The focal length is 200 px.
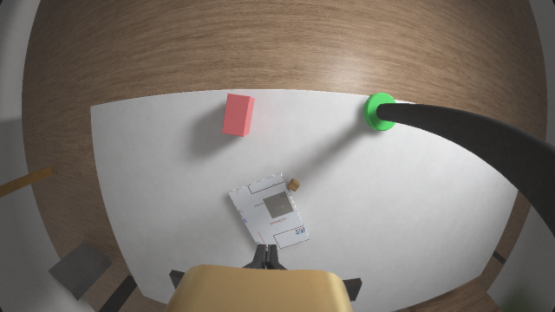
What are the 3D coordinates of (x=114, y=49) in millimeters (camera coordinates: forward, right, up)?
(1019, -1307, 849)

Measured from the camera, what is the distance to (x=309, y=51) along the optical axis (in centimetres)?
102.2

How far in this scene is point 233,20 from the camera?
987 mm

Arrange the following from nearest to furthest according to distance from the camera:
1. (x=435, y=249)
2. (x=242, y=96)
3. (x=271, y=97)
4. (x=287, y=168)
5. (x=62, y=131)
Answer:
(x=242, y=96) < (x=271, y=97) < (x=287, y=168) < (x=435, y=249) < (x=62, y=131)

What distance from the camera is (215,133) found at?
445mm

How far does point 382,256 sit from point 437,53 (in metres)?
1.427

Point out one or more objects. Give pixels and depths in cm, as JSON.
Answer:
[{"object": "block", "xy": [238, 114], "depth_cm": 37.0}, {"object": "book", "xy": [270, 212], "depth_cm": 47.0}, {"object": "cube", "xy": [293, 185], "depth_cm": 44.5}]

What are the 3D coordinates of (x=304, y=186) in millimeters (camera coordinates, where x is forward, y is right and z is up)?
(466, 66, -74)

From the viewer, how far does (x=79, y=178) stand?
1.286 m

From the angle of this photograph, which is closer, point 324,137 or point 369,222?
point 324,137

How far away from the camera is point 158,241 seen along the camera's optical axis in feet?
1.736

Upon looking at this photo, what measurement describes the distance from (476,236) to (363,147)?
79.0 centimetres

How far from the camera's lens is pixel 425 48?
0.959m

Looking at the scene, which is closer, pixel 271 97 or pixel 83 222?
pixel 271 97

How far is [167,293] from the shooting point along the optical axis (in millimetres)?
598

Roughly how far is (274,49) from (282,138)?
0.821 metres

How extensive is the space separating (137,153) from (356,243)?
68.4cm

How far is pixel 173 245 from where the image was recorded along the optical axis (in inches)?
20.80
